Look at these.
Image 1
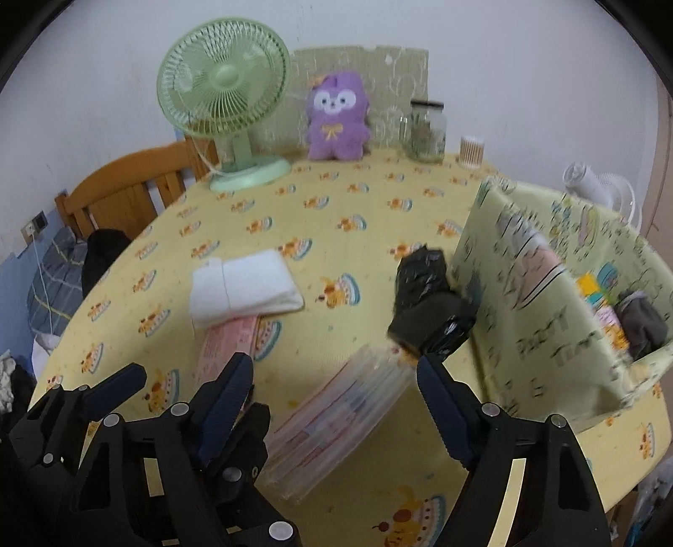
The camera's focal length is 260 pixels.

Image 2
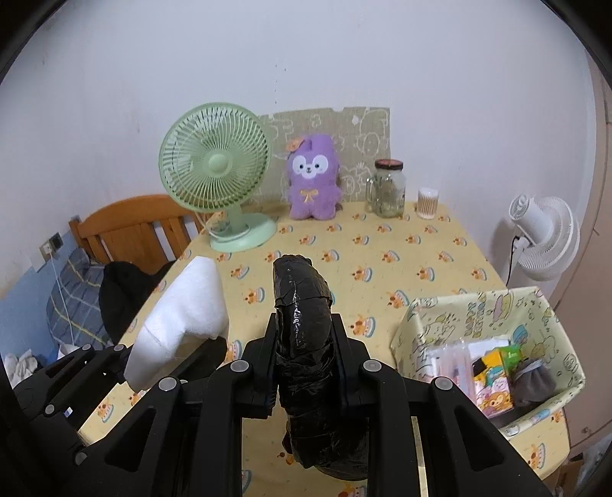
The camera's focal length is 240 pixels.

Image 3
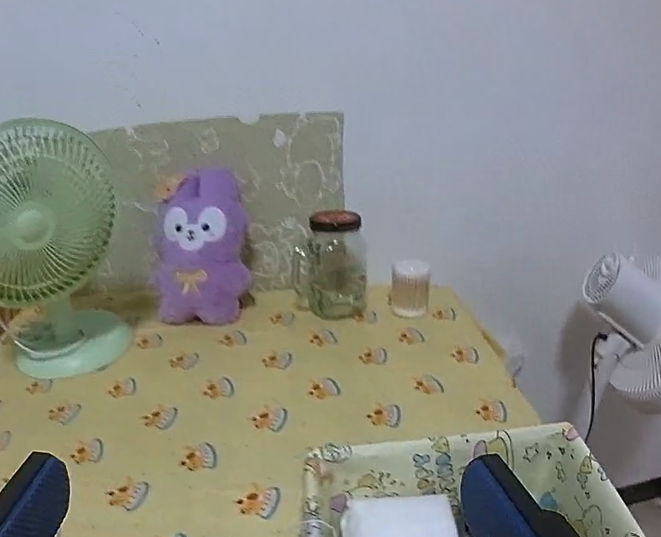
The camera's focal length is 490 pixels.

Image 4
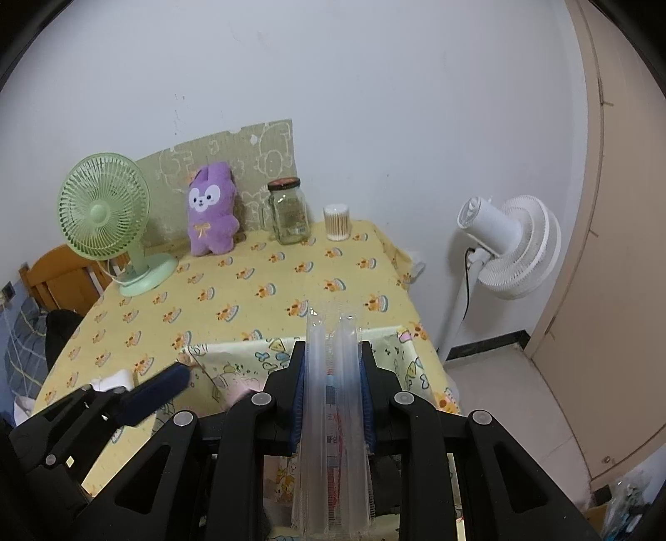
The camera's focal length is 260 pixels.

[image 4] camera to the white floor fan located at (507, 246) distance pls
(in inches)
20.2 inches
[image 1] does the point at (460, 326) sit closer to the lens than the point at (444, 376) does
no
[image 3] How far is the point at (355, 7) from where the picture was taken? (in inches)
26.0 inches
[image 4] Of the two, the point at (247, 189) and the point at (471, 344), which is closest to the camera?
the point at (247, 189)
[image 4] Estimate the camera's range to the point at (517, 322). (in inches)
39.6 inches
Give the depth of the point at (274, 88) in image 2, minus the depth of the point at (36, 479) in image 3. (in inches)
16.5 inches
